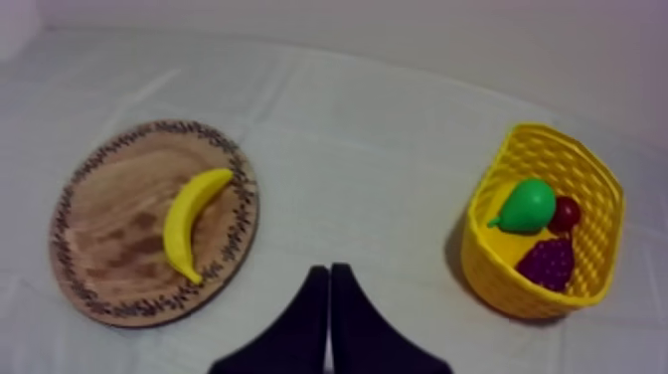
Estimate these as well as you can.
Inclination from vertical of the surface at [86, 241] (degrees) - 85°
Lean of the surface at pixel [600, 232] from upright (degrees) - 13°
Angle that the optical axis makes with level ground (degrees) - 56°
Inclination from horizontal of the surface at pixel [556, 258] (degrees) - 5°
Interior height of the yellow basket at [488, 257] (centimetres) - 10.6 cm
